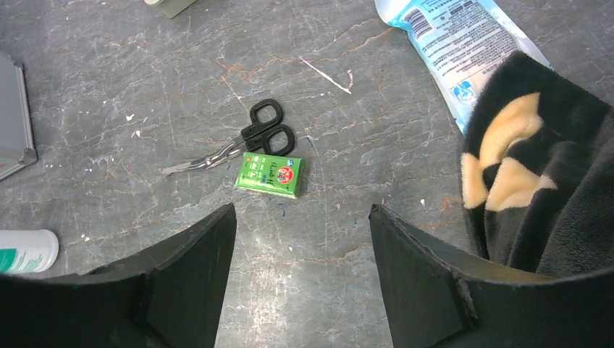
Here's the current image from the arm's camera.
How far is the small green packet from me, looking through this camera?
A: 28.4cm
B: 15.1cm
A

